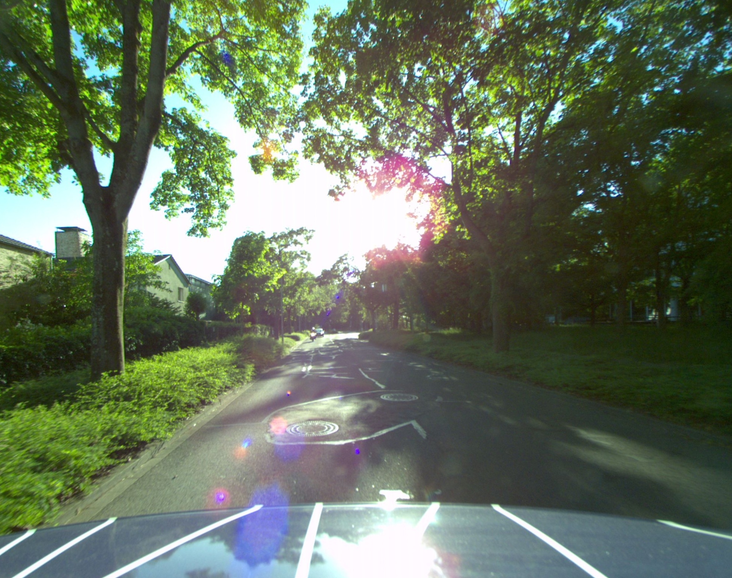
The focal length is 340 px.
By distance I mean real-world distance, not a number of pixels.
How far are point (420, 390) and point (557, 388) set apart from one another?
3191mm

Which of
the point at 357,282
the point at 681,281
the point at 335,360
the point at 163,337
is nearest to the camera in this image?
the point at 163,337

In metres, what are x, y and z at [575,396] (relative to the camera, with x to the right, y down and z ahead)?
(4.12, 2.20, 7.32)

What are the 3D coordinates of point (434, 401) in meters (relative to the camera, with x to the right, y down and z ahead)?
(1.57, 2.70, 8.24)

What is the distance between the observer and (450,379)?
11.9 m

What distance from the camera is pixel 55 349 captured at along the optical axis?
27.9 ft

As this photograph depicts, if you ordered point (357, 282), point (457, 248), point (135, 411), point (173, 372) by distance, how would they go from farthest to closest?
point (357, 282)
point (457, 248)
point (173, 372)
point (135, 411)

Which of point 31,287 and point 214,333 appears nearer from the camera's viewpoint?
point 31,287

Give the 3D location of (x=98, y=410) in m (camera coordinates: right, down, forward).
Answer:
(-3.88, 1.74, 4.34)

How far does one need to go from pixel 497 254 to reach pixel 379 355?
12.0m

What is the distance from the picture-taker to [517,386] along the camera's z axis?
371 inches

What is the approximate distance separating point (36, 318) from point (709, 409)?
77.3 feet

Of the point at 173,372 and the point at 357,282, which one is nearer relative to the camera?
the point at 173,372

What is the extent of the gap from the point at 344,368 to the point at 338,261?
34404 millimetres

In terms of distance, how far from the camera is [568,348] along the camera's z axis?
1682cm

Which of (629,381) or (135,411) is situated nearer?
(135,411)

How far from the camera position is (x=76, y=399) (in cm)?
456

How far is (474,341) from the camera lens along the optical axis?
92.3 feet

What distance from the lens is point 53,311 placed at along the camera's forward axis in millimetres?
15505

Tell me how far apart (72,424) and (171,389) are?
1.59 metres

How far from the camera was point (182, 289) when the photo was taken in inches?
1244

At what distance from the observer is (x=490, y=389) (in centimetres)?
1005

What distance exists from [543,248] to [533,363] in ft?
11.7
